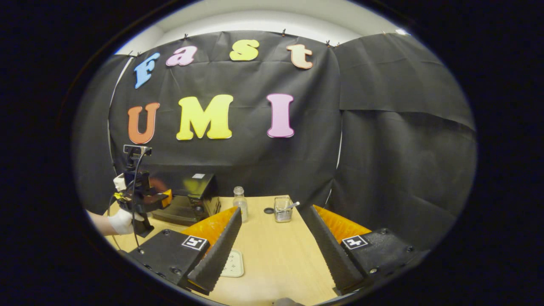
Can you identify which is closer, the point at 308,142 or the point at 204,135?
the point at 204,135

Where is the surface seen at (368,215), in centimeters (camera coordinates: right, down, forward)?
(59.0, 41.1, 60.3)

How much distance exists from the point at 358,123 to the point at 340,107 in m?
0.215

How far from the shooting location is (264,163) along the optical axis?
840 mm

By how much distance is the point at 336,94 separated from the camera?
81.7cm

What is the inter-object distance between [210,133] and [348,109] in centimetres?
91.8

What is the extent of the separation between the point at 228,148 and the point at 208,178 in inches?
11.42

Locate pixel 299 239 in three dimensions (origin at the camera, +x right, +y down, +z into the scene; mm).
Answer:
(105, 361, 422)

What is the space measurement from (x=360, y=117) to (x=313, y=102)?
13.23 inches

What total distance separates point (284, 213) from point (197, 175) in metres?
0.439

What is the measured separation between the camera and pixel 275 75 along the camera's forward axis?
0.728 metres

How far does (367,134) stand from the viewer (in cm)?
66.1

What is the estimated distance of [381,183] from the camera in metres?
0.553

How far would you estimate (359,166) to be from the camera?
2.391 ft

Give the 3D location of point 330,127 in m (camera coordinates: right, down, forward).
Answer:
(0.402, -0.228, 0.871)

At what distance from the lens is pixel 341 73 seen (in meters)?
0.761

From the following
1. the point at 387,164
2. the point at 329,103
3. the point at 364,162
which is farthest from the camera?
the point at 329,103

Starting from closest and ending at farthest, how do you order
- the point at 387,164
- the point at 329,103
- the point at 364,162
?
1. the point at 387,164
2. the point at 364,162
3. the point at 329,103

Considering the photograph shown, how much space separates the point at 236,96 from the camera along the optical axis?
72.4cm

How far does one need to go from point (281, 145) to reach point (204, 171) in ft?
1.727

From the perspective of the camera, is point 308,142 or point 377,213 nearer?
point 377,213

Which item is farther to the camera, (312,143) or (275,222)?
(312,143)

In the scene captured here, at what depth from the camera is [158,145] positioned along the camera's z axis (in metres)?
0.609
